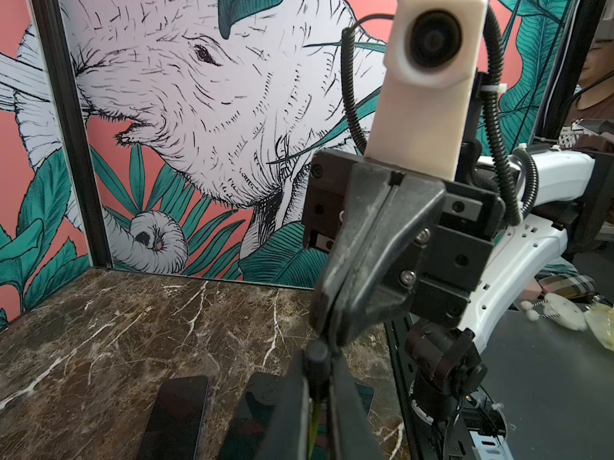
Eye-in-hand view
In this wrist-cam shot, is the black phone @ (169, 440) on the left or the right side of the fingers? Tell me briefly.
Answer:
Relative to the gripper, the black phone @ (169, 440) is on the left.
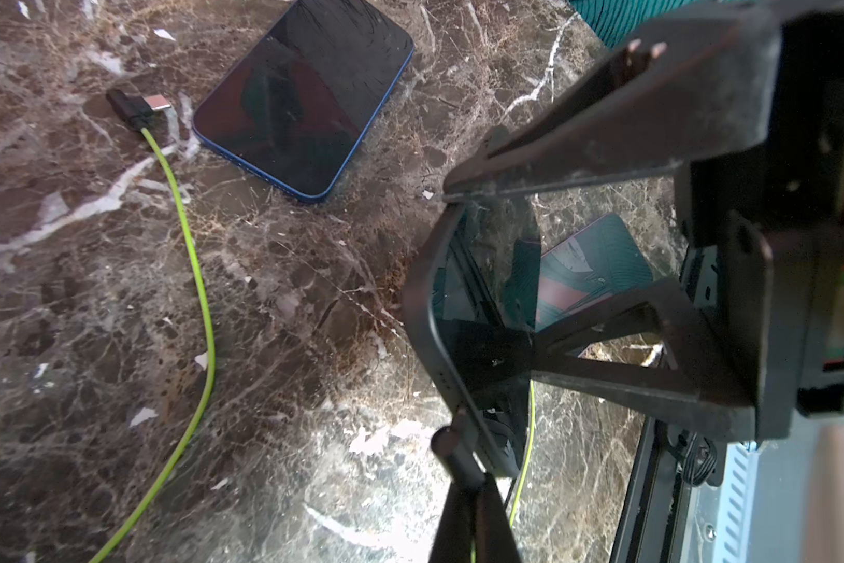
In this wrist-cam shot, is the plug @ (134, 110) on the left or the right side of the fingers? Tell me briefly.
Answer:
Relative to the gripper, the plug @ (134, 110) is on the left.
